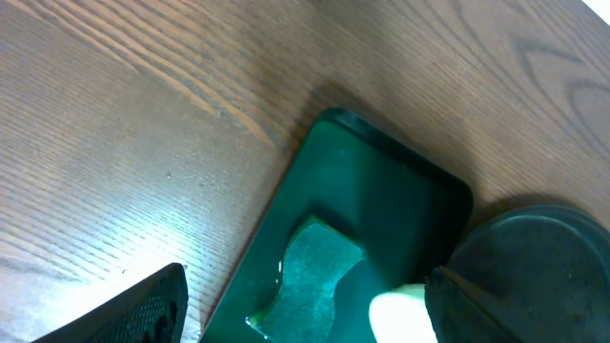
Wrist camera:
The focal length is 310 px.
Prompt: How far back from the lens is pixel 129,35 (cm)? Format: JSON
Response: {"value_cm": 26.7}

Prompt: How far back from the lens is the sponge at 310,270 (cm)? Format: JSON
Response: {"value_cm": 28.5}

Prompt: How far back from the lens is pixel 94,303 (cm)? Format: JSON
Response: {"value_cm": 26.9}

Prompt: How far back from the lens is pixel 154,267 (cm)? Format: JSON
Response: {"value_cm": 28.0}

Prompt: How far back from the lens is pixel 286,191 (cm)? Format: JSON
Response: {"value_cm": 30.4}

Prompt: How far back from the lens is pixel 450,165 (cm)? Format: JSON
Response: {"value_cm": 35.0}

